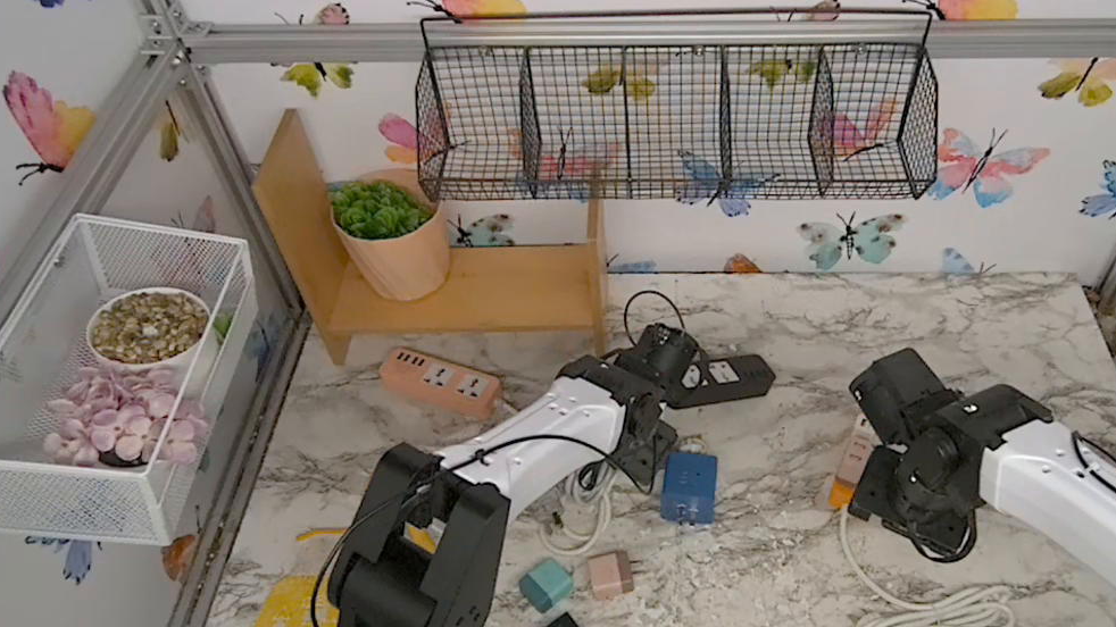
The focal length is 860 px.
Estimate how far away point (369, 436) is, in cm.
107.2
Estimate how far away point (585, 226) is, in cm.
99.8
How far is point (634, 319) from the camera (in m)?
1.206
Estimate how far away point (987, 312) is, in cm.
120.5
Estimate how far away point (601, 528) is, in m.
0.977
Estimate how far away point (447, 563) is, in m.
0.539
